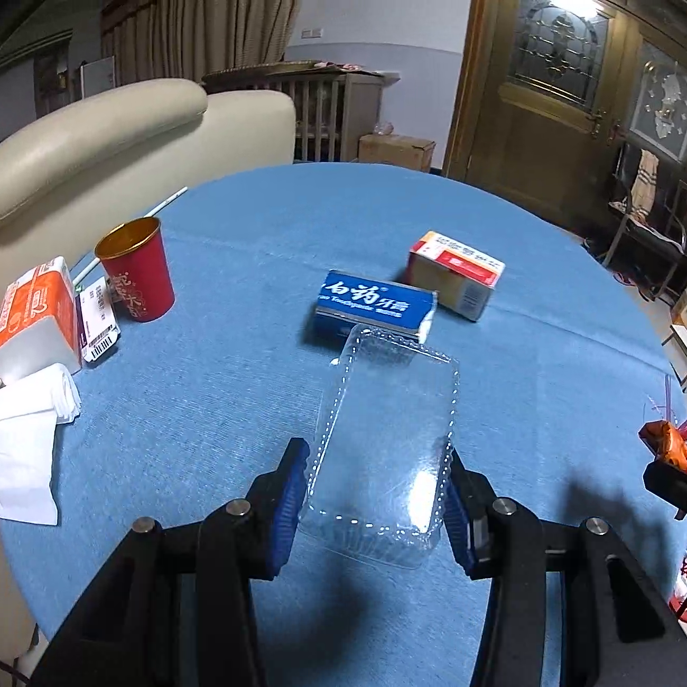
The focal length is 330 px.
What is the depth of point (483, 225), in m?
0.44
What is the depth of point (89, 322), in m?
0.23
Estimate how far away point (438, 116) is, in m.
1.84
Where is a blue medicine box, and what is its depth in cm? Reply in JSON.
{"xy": [347, 302], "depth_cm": 23.9}
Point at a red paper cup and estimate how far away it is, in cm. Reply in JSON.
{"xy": [130, 253], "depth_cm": 20.5}
